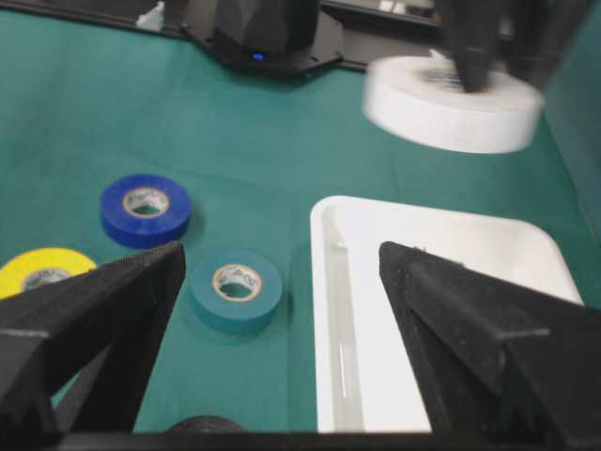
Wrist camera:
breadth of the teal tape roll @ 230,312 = 6.8 centimetres.
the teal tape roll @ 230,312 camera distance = 44.0 centimetres.
